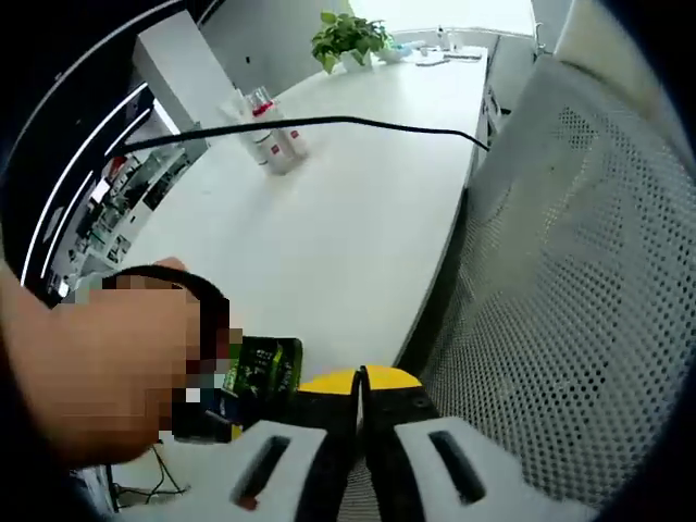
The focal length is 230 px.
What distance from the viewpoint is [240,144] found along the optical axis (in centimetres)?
67.4

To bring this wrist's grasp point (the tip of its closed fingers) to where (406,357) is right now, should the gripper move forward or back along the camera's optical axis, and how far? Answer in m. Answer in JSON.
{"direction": "forward", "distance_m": 0.053}

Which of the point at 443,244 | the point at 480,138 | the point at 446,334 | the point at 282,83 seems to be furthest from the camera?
the point at 282,83

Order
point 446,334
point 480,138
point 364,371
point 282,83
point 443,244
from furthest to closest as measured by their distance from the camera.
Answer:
point 282,83 → point 480,138 → point 443,244 → point 446,334 → point 364,371

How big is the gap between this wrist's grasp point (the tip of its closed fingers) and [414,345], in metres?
0.082

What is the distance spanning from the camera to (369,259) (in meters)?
0.233

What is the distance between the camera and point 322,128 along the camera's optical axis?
1.544 feet

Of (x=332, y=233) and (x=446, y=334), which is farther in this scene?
(x=332, y=233)

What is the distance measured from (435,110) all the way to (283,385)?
52.7 centimetres

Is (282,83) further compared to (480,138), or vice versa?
(282,83)

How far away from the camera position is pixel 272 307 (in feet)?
0.790

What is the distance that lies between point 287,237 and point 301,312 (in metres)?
0.112

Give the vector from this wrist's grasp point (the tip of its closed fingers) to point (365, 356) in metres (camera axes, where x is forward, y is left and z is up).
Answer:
(0.058, -0.015, -0.031)

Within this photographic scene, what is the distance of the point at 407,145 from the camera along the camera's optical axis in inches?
12.86

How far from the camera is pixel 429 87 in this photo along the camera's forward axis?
0.474m

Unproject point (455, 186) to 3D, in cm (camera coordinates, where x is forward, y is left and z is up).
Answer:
(24.9, -12.7, 9.0)

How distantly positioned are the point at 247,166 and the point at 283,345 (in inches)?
18.67

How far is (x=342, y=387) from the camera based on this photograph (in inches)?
3.40

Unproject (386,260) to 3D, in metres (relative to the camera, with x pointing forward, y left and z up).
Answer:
(0.226, -0.035, 0.000)

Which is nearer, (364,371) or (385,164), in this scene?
(364,371)

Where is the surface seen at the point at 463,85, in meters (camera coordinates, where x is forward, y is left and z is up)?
(0.442, -0.314, 0.489)

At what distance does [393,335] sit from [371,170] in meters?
0.235

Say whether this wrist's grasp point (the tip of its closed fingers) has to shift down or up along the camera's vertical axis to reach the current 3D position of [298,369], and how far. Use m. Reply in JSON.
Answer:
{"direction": "down", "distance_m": 0.050}

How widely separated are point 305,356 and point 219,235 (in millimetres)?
291

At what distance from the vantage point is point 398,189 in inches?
10.84

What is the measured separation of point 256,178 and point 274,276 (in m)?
0.278

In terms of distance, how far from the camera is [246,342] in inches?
8.70
